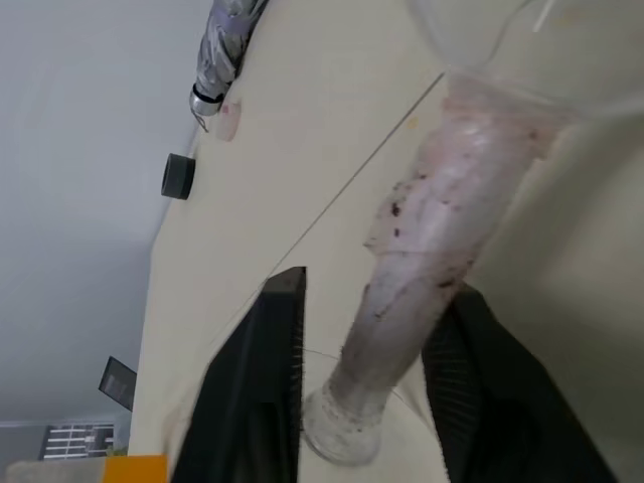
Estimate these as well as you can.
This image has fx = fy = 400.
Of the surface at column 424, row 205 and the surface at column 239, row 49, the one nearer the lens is the surface at column 424, row 205.
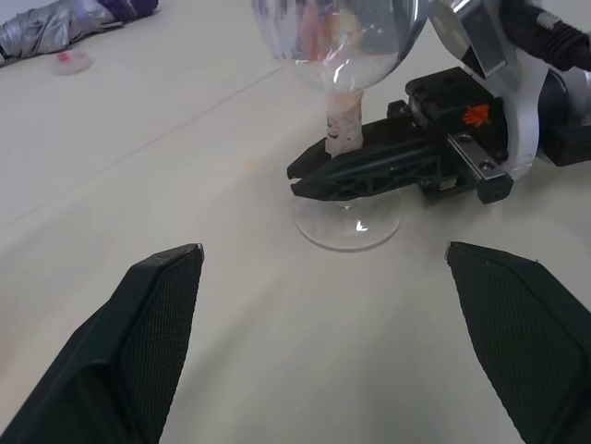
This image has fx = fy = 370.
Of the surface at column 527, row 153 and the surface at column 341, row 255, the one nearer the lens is the surface at column 527, row 153.
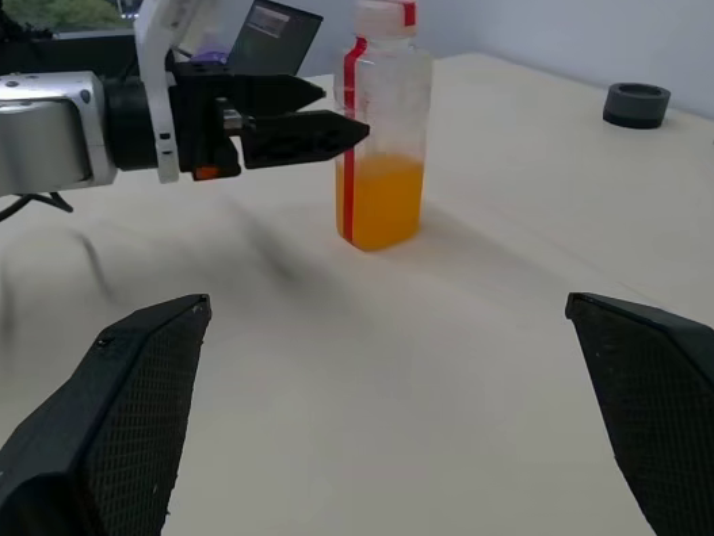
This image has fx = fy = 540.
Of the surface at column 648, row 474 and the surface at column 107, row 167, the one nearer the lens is the surface at column 648, row 474.
